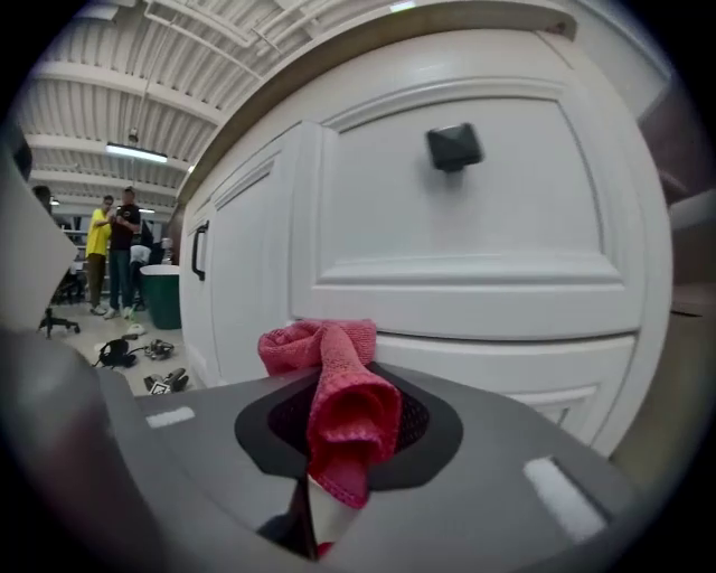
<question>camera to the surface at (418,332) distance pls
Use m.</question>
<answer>0.105 meters</answer>
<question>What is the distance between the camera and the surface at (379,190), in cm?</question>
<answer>12.0 centimeters</answer>
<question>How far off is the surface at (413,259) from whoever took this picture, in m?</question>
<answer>0.110 meters</answer>
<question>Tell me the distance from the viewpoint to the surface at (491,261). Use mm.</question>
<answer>87 millimeters</answer>
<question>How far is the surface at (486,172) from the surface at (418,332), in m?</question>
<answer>0.118 meters</answer>
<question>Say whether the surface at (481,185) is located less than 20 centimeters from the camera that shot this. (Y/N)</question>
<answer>Y</answer>
